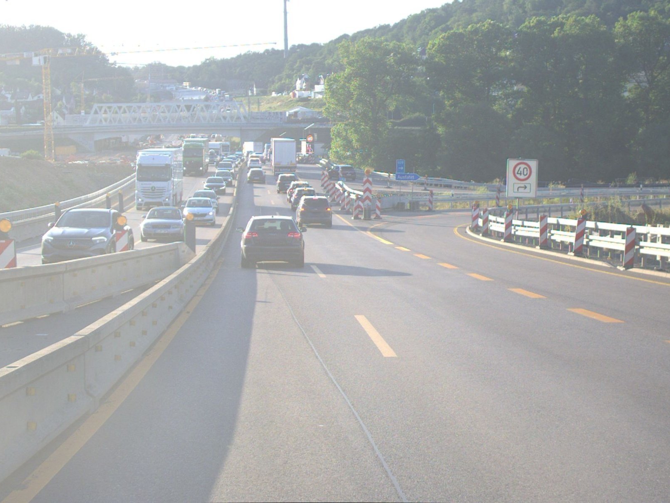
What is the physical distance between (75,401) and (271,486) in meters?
2.42

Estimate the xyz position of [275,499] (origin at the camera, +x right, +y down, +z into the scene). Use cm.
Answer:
(-33, 136, 795)

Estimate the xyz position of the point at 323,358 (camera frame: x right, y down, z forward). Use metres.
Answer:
(-0.13, 1.18, 16.04)

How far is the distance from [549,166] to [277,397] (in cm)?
4822

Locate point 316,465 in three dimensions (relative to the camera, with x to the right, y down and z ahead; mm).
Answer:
(-115, 1338, 9032)

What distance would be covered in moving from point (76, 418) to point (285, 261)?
91.6 feet

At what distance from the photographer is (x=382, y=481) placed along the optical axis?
8610 mm

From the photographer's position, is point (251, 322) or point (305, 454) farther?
point (251, 322)

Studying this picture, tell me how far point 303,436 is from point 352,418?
3.25 ft

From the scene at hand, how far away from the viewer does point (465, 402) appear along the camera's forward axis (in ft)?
40.0

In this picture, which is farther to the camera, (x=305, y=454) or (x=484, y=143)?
(x=484, y=143)

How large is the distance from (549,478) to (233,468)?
1946 mm

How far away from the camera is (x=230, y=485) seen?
843cm

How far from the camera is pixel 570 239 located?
5181 cm

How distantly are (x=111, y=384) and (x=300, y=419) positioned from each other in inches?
78.9

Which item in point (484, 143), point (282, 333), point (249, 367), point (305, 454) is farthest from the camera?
point (484, 143)

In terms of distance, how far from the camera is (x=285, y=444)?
9.95m

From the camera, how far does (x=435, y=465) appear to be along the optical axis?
917 centimetres

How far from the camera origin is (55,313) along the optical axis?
21.4 m

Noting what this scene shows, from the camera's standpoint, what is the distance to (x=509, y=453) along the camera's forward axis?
964 cm

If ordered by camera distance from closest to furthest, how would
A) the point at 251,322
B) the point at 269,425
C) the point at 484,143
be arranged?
the point at 269,425 → the point at 251,322 → the point at 484,143

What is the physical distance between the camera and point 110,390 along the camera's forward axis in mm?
11904

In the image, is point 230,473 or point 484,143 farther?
point 484,143
